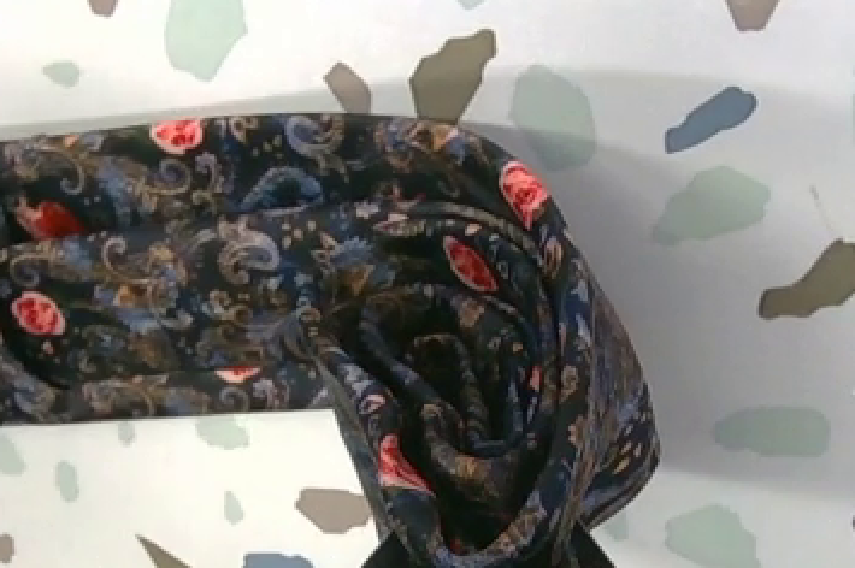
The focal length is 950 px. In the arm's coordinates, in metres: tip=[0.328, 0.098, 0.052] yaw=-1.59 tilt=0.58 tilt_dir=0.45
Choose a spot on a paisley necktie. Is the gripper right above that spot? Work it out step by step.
Paisley necktie: pixel (374, 270)
Where the gripper would land: (560, 431)
Gap right in the image ≈ -0.030 m
Gap up in the image ≈ 0.035 m
Image right, in the arm's axes = (cos(yaw), sin(yaw)) = (cos(-1.59), sin(-1.59)) = (-0.019, -1.000)
Image up, in the arm's axes = (-sin(yaw), cos(yaw)) = (1.000, -0.019)
Move = gap right * image right + gap up * image up = -0.030 * (-0.019, -1.000) + 0.035 * (1.000, -0.019) = (0.036, 0.029) m
New position = tip + move = (0.328, 0.098) + (0.036, 0.029) = (0.364, 0.127) m
Distance to move = sqrt(0.036^2 + 0.029^2) = 0.046 m
Lined up (within 0.02 m)? 0.046 >= 0.02, so no
